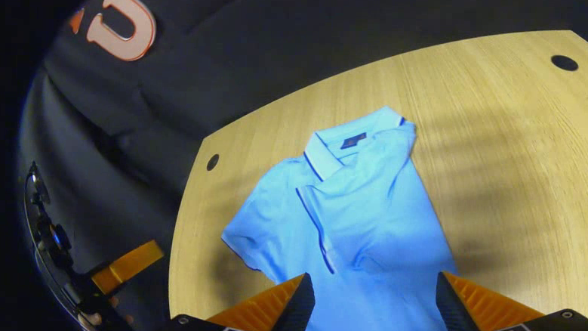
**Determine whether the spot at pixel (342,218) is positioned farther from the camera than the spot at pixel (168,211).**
no

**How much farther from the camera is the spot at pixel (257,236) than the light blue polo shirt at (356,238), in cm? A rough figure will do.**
12 cm

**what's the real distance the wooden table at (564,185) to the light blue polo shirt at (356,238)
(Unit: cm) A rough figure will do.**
27 cm

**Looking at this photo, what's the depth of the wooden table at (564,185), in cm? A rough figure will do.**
14 cm

